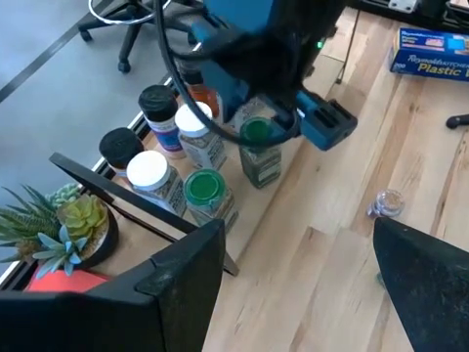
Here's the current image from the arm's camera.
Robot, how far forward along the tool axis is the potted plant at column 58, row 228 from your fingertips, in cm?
25.3
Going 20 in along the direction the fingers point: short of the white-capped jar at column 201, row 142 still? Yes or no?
No
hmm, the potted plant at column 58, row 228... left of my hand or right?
left
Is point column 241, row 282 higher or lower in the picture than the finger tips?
Lower
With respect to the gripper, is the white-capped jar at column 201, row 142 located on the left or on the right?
left
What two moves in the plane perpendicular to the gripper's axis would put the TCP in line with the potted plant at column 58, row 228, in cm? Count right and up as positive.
[-27.5, -13.8]
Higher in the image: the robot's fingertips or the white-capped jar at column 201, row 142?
The white-capped jar at column 201, row 142
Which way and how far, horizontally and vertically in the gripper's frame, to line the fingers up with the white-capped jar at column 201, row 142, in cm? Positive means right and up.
[-9.2, -3.5]
